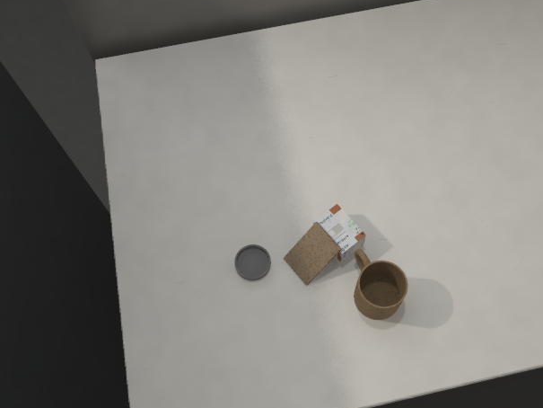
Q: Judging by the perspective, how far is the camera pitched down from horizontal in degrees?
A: 65
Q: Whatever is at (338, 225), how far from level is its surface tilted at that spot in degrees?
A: 0
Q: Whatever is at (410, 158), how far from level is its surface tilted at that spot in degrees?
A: 0
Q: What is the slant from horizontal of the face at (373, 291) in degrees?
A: 0
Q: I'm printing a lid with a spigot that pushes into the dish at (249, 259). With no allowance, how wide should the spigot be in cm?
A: 5
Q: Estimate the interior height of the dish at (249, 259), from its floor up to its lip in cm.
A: 1
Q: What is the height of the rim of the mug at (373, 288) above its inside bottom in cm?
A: 6
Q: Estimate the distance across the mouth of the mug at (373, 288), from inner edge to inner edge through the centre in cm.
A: 7
